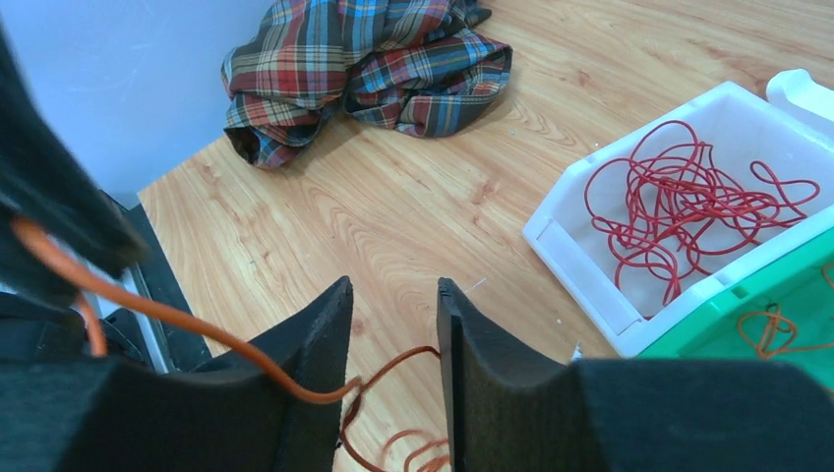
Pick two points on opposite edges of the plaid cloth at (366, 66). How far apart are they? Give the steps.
Real span ≈ 29.1 cm
Opposite edges: (227, 93), (499, 42)
Apparent span = √((499 − 227)² + (93 − 42)²) = 277 px
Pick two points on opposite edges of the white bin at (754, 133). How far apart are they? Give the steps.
Real span ≈ 18.5 cm
Opposite edges: (564, 285), (807, 126)
Apparent span = √((807 − 564)² + (285 − 126)²) = 290 px
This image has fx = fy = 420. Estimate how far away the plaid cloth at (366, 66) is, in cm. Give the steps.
Distance = focal length × real span ÷ apparent span = 420 × 29.1 ÷ 277 = 44.1 cm
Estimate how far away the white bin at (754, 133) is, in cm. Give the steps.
Distance = focal length × real span ÷ apparent span = 420 × 18.5 ÷ 290 = 26.8 cm
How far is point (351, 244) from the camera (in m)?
0.40
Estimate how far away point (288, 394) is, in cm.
7.2
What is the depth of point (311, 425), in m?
0.09
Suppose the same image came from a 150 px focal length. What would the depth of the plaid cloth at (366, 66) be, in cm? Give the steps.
Distance = focal length × real span ÷ apparent span = 150 × 29.1 ÷ 277 = 15.8 cm
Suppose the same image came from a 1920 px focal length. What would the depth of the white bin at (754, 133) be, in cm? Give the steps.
Distance = focal length × real span ÷ apparent span = 1920 × 18.5 ÷ 290 = 122.5 cm
